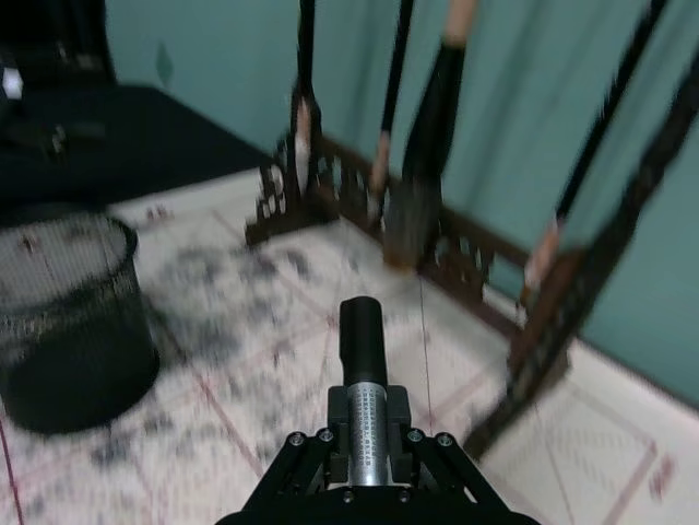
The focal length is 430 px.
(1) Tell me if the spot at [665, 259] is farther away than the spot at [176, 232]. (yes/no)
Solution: no
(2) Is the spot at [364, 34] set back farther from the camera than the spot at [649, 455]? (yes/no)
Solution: yes
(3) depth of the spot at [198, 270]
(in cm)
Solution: 26.6 centimetres
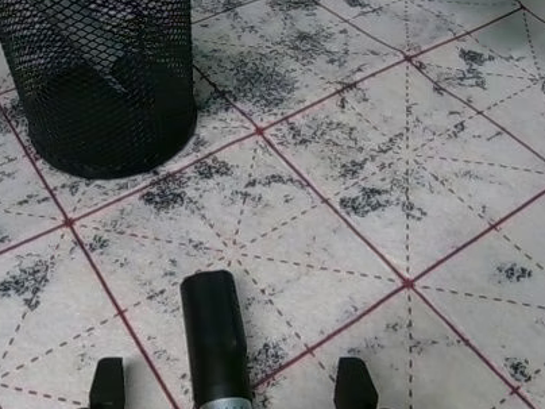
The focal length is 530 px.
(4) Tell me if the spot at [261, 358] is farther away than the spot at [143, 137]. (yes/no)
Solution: no
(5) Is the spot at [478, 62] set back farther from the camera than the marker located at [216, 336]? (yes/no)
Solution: yes
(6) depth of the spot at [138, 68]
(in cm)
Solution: 20.1 centimetres
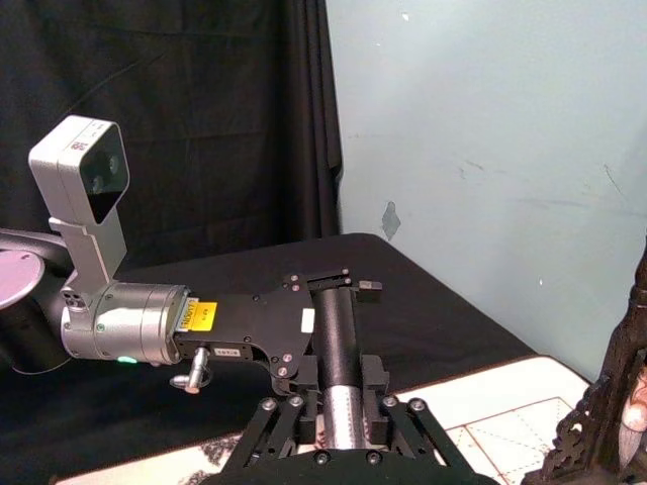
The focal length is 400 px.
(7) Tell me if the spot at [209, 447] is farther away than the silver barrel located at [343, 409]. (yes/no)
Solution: yes
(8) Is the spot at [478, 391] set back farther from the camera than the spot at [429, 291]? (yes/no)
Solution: no
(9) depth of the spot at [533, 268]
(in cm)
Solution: 43.4 centimetres
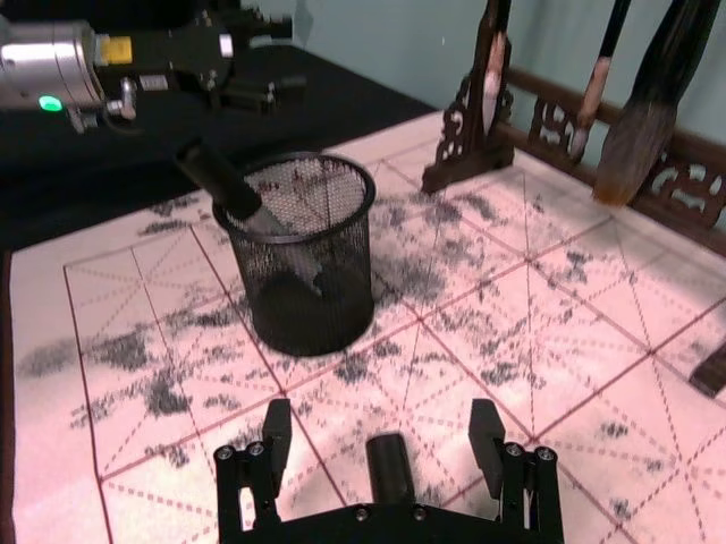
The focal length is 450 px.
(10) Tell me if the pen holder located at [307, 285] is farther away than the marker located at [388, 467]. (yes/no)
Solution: yes
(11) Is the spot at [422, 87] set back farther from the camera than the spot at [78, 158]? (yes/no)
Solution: yes
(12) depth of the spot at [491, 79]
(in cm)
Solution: 33.5 centimetres
